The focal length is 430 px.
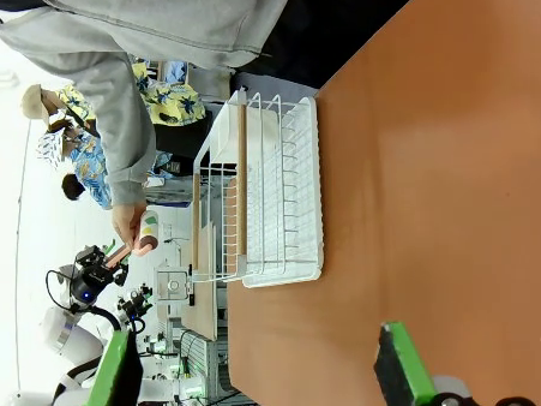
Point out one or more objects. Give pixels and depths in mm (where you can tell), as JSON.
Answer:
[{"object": "table", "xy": [502, 178], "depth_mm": 362}, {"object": "rack", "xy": [280, 195]}]

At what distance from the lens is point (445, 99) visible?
440 millimetres

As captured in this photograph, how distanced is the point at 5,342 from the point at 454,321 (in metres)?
4.618

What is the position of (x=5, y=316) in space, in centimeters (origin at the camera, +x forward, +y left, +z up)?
(378.1, 273.2, -112.6)

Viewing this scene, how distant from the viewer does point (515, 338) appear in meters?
0.326

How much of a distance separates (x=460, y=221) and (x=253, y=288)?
675 millimetres

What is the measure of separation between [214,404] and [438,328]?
182.1 centimetres

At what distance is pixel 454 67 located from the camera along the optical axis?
42.7 cm

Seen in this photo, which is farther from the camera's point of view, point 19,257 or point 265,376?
point 19,257

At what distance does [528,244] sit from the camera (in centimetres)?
32.6

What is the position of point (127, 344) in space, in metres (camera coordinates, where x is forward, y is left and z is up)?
(0.141, 0.050, -0.049)

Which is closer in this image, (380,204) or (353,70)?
(380,204)

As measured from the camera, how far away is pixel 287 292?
82.7 centimetres

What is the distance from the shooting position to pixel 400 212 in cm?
50.9

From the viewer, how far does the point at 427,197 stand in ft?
1.517

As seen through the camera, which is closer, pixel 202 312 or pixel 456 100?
pixel 456 100

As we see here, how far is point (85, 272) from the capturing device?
996 mm

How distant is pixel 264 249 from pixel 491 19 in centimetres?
68.4
